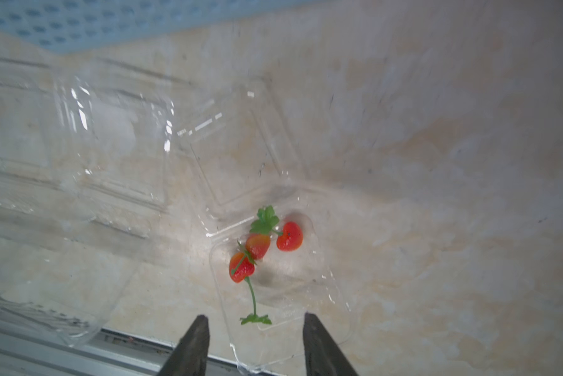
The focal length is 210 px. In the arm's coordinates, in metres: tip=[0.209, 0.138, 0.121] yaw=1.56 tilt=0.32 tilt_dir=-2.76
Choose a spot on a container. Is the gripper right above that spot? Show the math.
Container: at (245, 172)
Spot straight below the gripper: (273, 230)
Error right in the image: about -0.027 m
Error up in the image: about 0.050 m
Image right, in the arm's axes = (cos(yaw), sin(yaw)) = (cos(1.56), sin(1.56)) = (0.011, 1.000)
Image up, in the arm's axes = (-sin(yaw), cos(yaw)) = (-1.000, 0.011)
Move = error right * image right + error up * image up = -0.027 * (0.011, 1.000) + 0.050 * (-1.000, 0.011) = (-0.050, -0.026) m
Goal = tip + move = (0.209, 0.138) + (-0.050, -0.026) = (0.159, 0.112) m
Distance to move = sqrt((-0.050)^2 + (-0.026)^2) = 0.056 m
Lined up (within 0.02 m)? 0.056 >= 0.02, so no
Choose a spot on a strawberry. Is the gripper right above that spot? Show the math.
Strawberry: at (289, 240)
Spot straight below the gripper: (273, 230)
Error right in the image: about 0.015 m
Error up in the image: about -0.004 m
Image right, in the arm's axes = (cos(yaw), sin(yaw)) = (cos(1.56), sin(1.56)) = (0.011, 1.000)
Image up, in the arm's axes = (-sin(yaw), cos(yaw)) = (-1.000, 0.011)
Move = error right * image right + error up * image up = 0.015 * (0.011, 1.000) + (-0.004) * (-1.000, 0.011) = (0.004, 0.015) m
Goal = tip + move = (0.209, 0.138) + (0.004, 0.015) = (0.213, 0.153) m
Distance to move = sqrt(0.004^2 + 0.015^2) = 0.016 m
Lined up (within 0.02 m)? 0.016 < 0.02, so yes
